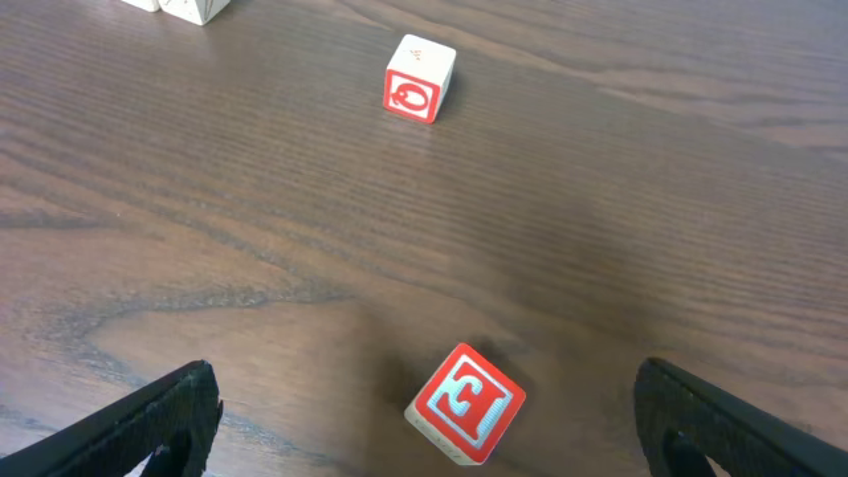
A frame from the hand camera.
the block near 469,399 along-axis distance ahead of gripper: 4.1 centimetres
the block near 469,399 left-right relation to gripper: right
up/down move to align with the block near 469,399 (tool frame): 4.3 centimetres down
